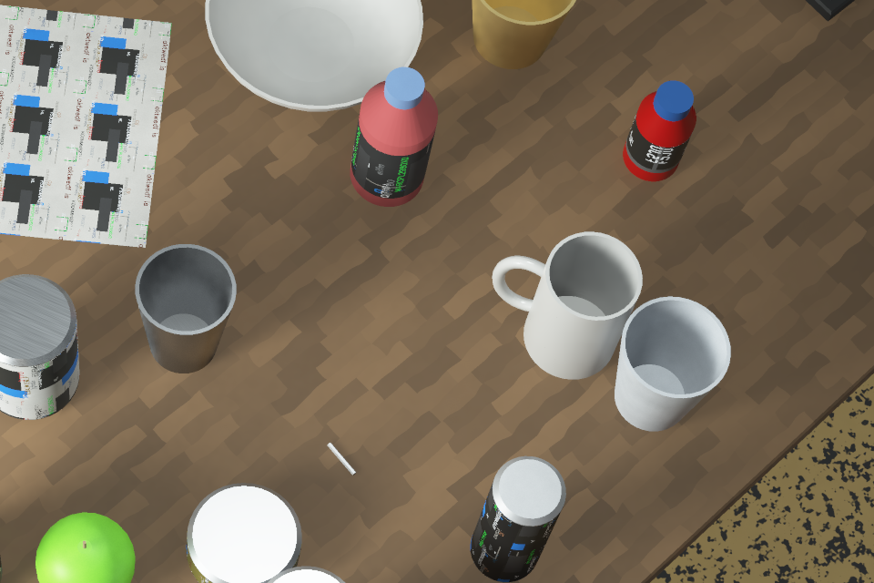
Q1. Estimate the camera's range to the cup at pixel (185, 304).
(A) 1.04 metres
(B) 1.84 metres
A1. (B)

Q2. the depth at the can at pixel (242, 536)?
(A) 1.74 metres
(B) 6.51 metres
(C) 2.70 metres
(D) 4.20 metres
A2. (A)

Q3. From the bottle at pixel (393, 139), how far is the can at pixel (242, 536)?
(A) 0.08 metres
(B) 0.33 metres
(C) 0.21 metres
(D) 0.13 metres
A3. (B)

Q4. If I'm looking through this camera, how far away is the bottle at pixel (393, 139)?
(A) 3.96 metres
(B) 1.82 metres
(C) 8.62 metres
A4. (B)

Q5. Report the depth value at the bowl at pixel (314, 46).
(A) 1.28 metres
(B) 0.84 metres
(C) 1.97 metres
A5. (C)

